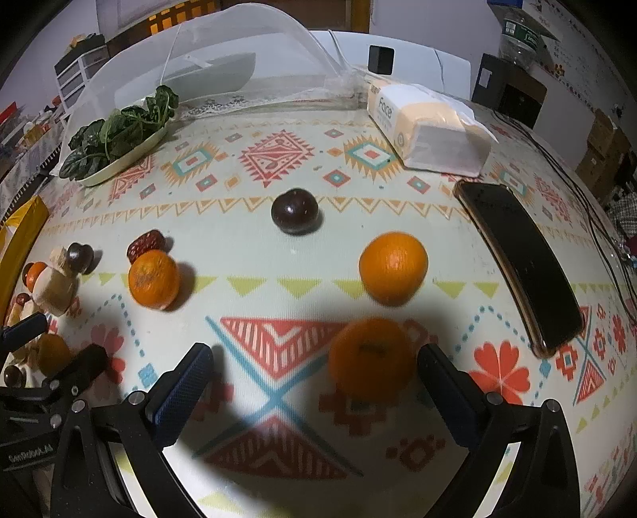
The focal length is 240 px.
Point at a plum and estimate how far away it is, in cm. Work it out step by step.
Location: (294, 214)
Edge pixels: (271, 218), (318, 206)
Size in pixels = sqrt((318 - 271)**2 + (218 - 206)**2) = 49 px
Real size ~ 3.0 cm
Distance from the camera = focal length * real size / size in pixels = 240 * 3.0 / 49 = 14.7 cm
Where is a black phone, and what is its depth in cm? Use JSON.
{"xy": [522, 259], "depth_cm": 13.1}
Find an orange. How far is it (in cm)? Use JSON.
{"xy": [372, 358], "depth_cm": 8.5}
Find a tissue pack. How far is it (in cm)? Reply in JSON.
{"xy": [425, 127], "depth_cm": 15.8}
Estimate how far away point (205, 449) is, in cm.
8.8
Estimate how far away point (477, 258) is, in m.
0.147
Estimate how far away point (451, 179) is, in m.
0.196
